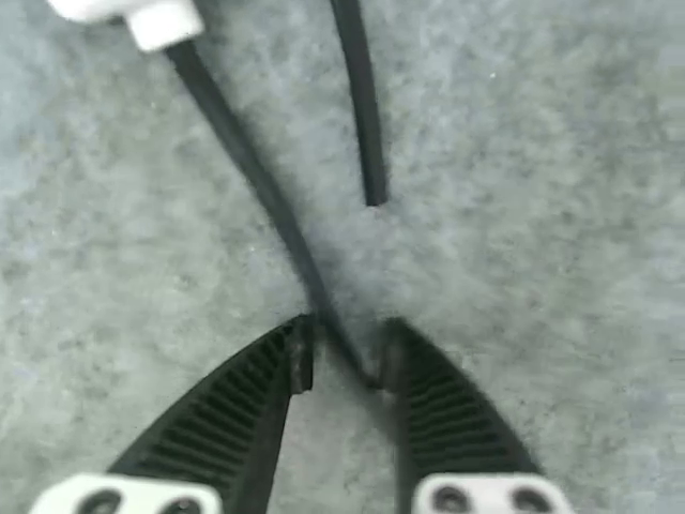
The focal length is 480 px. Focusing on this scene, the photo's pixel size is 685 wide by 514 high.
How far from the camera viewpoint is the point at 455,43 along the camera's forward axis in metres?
0.10

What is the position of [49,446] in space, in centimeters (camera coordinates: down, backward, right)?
(4.6, -11.7, -7.4)

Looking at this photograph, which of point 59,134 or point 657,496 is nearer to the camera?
point 59,134

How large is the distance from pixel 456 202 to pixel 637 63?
0.165ft

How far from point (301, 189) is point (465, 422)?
0.06m

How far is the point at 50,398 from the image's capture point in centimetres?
11.3

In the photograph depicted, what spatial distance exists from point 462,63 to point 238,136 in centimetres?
5.0

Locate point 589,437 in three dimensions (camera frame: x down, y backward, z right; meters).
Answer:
(0.054, -0.145, 0.071)

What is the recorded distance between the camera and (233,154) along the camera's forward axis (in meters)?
0.10

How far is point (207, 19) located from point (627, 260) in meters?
0.11

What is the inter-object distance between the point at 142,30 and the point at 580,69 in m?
0.09

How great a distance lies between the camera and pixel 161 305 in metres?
0.11

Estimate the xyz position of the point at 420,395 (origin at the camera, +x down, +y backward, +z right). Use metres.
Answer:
(0.028, -0.098, 0.014)

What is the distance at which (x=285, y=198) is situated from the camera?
0.342 feet

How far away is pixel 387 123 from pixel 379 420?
78 mm

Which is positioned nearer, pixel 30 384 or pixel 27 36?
pixel 27 36

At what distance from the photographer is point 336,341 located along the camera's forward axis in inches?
4.68

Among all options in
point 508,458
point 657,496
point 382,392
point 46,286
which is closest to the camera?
point 508,458

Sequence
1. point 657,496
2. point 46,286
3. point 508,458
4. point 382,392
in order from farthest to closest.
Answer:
point 657,496
point 382,392
point 46,286
point 508,458

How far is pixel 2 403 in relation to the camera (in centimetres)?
11.1

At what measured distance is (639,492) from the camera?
15.7 centimetres

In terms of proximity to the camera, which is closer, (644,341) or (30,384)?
(30,384)

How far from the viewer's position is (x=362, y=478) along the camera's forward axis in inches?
5.38
